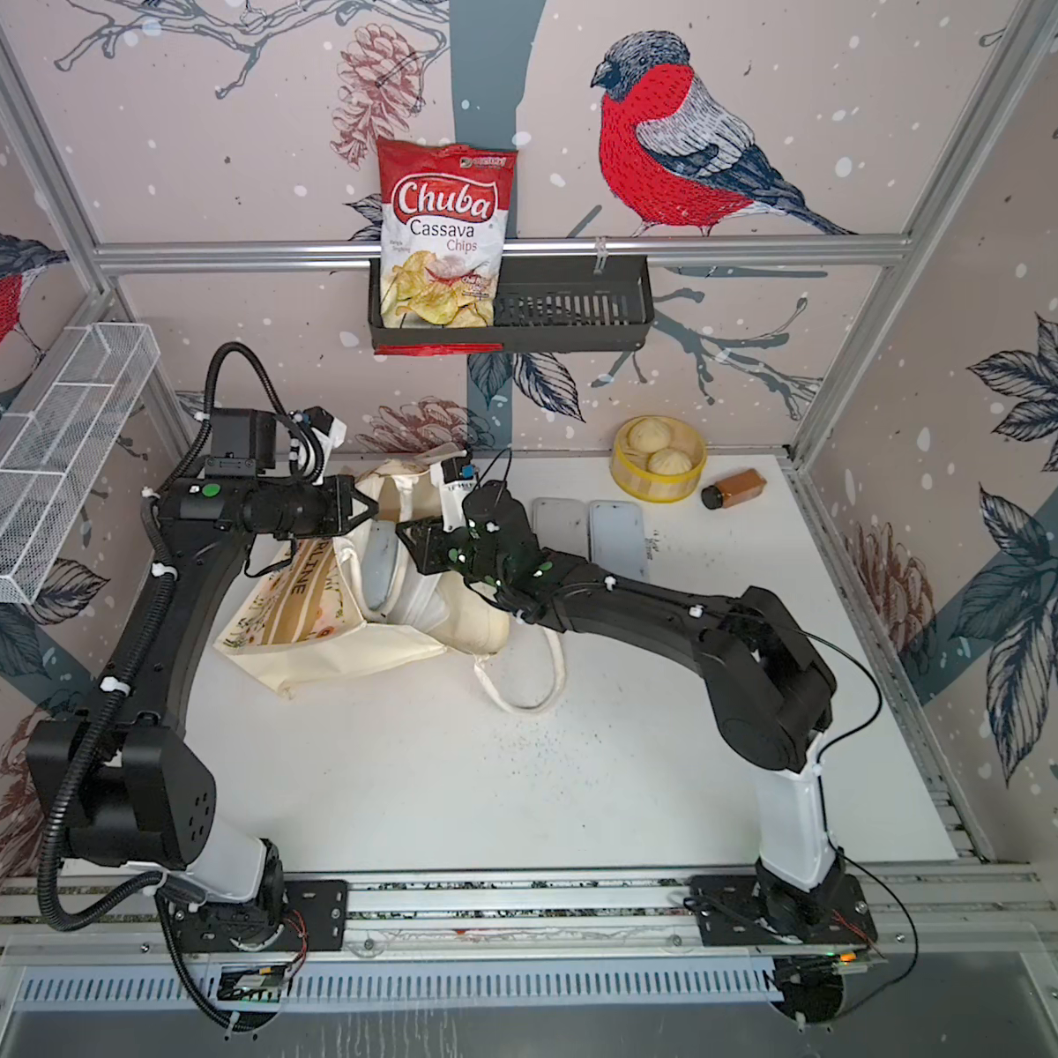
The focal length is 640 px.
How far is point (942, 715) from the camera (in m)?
0.92
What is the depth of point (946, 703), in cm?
90.7
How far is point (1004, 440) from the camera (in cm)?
78.6
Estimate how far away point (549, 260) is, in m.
0.90
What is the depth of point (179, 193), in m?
0.90
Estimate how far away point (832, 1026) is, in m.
0.68
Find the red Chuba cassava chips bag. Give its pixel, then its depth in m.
(448, 208), 0.844 m
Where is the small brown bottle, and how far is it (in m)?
(748, 486), 1.140 m
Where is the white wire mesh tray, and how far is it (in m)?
(3, 550), 0.707 m
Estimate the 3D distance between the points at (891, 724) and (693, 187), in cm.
80.7
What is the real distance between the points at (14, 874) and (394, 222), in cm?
95.6
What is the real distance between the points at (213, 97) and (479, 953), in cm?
108.8
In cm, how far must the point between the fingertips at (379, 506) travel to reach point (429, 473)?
7.7
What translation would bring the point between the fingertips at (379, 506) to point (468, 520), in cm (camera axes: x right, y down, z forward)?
11.0, 1.6, -9.3
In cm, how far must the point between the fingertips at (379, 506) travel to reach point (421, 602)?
18.4
